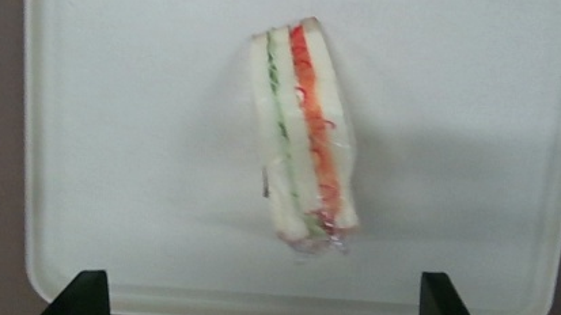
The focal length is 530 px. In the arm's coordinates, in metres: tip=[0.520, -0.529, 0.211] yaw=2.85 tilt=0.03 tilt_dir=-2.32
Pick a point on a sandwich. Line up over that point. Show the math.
Sandwich: at (306, 139)
Spot straight below the gripper: (282, 169)
Offset right in the picture ~ 0.014 m
Offset up in the picture ~ 0.016 m
Picture right, in the arm's axes = (cos(yaw), sin(yaw)) = (cos(2.85), sin(2.85)) = (-0.958, 0.287)
Picture up, in the arm's axes = (-sin(yaw), cos(yaw)) = (-0.287, -0.958)
Move = offset right * picture right + offset up * picture up = 0.014 * (-0.958, 0.287) + 0.016 * (-0.287, -0.958) = (-0.018, -0.011) m
Target = tip + move = (0.520, -0.529) + (-0.018, -0.011) = (0.502, -0.540) m
Length of the move = sqrt((-0.018)**2 + (-0.011)**2) = 0.021 m
Lined up before the move (within 0.02 m)? 0.021 >= 0.02, so no
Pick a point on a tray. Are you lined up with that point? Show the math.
Tray: at (114, 50)
Spot straight below the gripper: (282, 169)
Offset right in the picture ~ -0.114 m
Offset up in the picture ~ 0.066 m
Picture right, in the arm's axes = (cos(yaw), sin(yaw)) = (cos(2.85), sin(2.85)) = (-0.958, 0.287)
Picture up, in the arm's axes = (-sin(yaw), cos(yaw)) = (-0.287, -0.958)
Move = offset right * picture right + offset up * picture up = -0.114 * (-0.958, 0.287) + 0.066 * (-0.287, -0.958) = (0.090, -0.096) m
Target = tip + move = (0.520, -0.529) + (0.090, -0.096) = (0.610, -0.625) m
Length of the move = sqrt(0.090**2 + (-0.096)**2) = 0.132 m
Lined up (within 0.02 m)? 0.132 >= 0.02, so no
